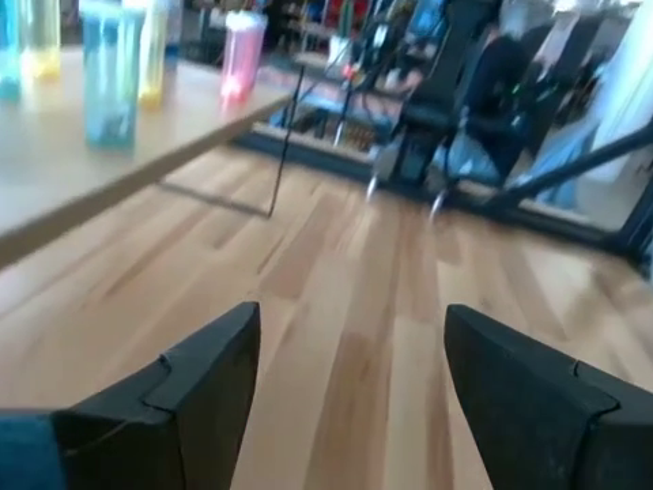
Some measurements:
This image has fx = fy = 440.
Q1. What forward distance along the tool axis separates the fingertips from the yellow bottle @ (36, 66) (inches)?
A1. It's 8.6 inches.

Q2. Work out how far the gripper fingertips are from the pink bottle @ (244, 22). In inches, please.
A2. 12.2 inches in a straight line.

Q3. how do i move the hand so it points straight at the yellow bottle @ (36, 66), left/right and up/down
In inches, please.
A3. Move the gripper 8.0 inches to the left and 2.8 inches up.

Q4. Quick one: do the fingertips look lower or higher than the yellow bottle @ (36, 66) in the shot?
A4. In the shot, the fingertips appear lower than the yellow bottle @ (36, 66).

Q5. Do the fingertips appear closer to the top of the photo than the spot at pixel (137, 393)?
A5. Yes.

